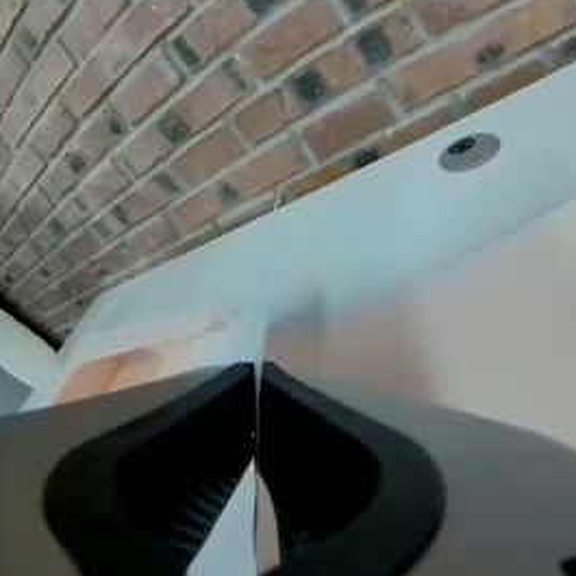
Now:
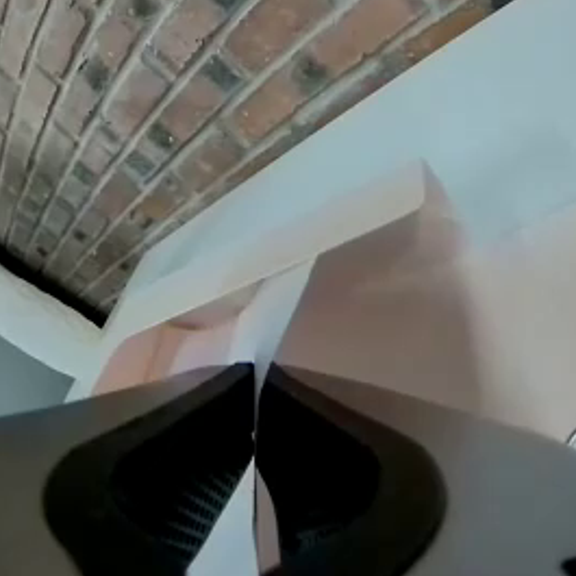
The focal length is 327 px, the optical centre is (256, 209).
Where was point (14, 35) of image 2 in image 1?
[15, 118]
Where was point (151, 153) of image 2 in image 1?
[111, 224]
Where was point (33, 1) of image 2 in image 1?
[34, 100]
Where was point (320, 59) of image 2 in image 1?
[234, 186]
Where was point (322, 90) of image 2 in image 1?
[235, 205]
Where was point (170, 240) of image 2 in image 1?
[121, 287]
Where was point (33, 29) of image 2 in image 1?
[32, 119]
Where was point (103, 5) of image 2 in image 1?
[87, 119]
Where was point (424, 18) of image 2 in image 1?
[306, 169]
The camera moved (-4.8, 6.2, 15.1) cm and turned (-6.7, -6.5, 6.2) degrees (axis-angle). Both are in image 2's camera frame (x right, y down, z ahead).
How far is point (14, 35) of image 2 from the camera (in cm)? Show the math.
In image 1: (15, 118)
Lens distortion: too large to triangulate
Depth ≈ 34.5 cm
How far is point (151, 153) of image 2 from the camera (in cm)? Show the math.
In image 1: (111, 224)
Lens distortion: too large to triangulate
Depth ≈ 43.4 cm
